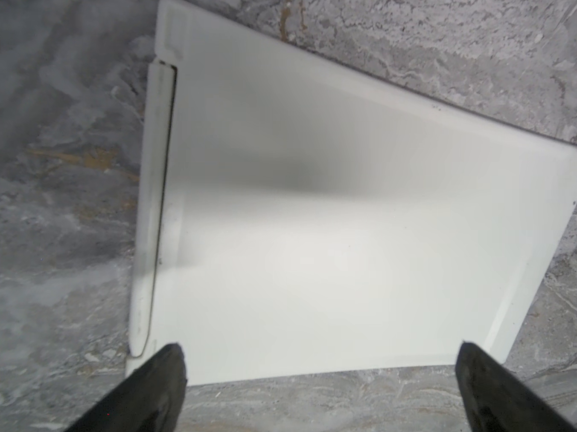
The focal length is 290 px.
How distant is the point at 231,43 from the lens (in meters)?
0.109

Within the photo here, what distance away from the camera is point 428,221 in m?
0.153

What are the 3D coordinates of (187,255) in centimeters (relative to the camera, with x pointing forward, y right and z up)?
(13.5, -4.4, -1.6)

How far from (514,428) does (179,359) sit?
0.319 feet

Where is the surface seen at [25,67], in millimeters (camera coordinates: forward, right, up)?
(103, -85, 46)

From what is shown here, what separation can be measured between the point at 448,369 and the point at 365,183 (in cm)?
15.6

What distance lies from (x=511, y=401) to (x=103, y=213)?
14.6 centimetres

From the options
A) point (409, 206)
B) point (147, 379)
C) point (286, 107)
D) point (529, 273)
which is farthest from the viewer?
point (529, 273)

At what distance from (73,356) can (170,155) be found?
0.095m

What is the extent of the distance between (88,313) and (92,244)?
0.031m

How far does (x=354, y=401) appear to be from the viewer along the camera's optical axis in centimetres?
19.0

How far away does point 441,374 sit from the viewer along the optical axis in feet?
0.659

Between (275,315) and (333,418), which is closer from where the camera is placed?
(275,315)

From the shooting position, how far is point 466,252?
16.6cm

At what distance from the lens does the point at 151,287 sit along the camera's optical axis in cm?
13.7

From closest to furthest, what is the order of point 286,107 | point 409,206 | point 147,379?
point 147,379, point 286,107, point 409,206

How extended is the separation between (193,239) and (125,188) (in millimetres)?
32

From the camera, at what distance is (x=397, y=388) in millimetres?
196

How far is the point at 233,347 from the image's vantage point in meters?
0.157

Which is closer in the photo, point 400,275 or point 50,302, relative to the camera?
point 50,302

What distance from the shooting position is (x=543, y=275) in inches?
7.34

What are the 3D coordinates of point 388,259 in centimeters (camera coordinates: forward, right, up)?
(15.7, 5.7, -2.3)
